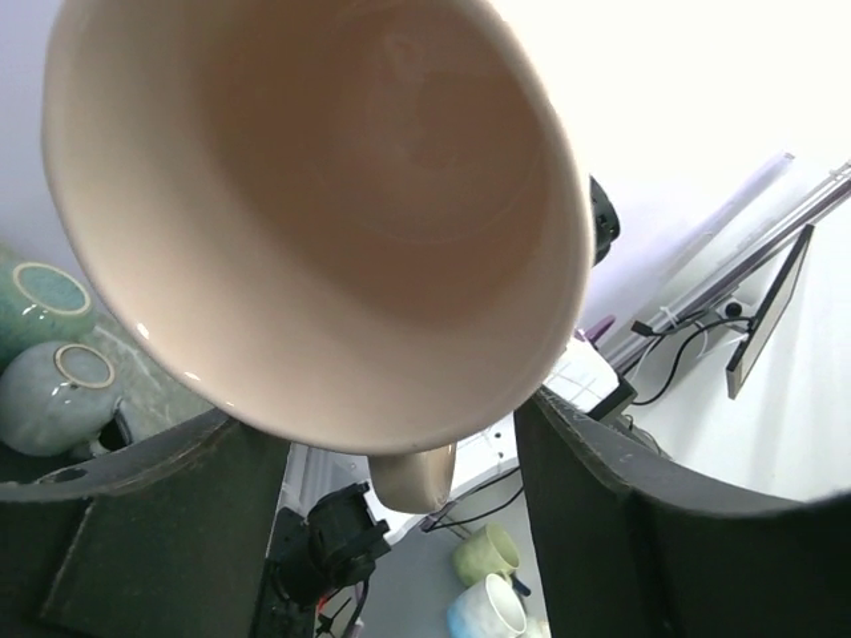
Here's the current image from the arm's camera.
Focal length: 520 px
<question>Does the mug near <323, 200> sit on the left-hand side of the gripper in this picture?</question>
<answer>Yes</answer>
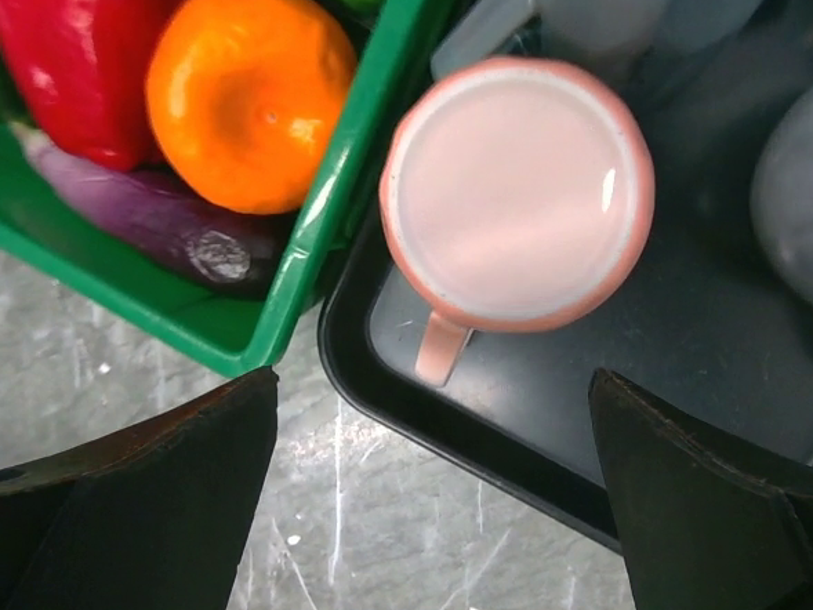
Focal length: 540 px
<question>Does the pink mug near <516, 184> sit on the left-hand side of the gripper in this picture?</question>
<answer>No</answer>
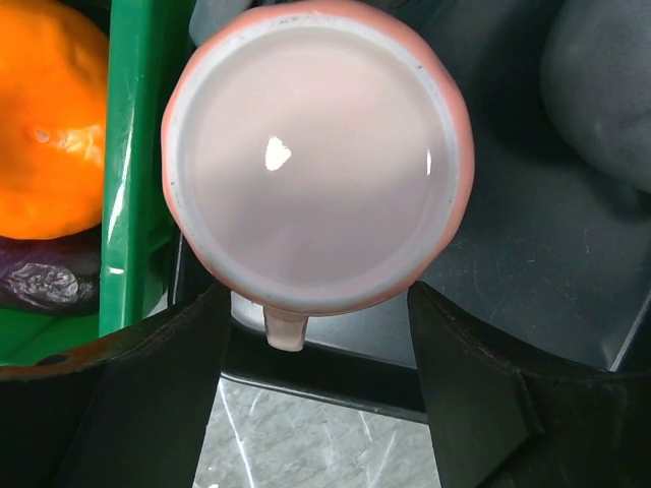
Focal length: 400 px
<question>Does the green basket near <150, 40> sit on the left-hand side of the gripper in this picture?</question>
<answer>Yes</answer>
